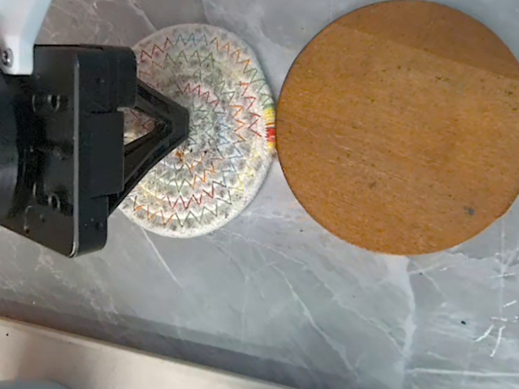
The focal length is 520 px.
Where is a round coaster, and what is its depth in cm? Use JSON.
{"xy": [409, 105], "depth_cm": 23.3}
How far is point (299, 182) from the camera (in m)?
0.246
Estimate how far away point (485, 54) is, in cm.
22.5
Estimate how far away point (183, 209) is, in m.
0.269
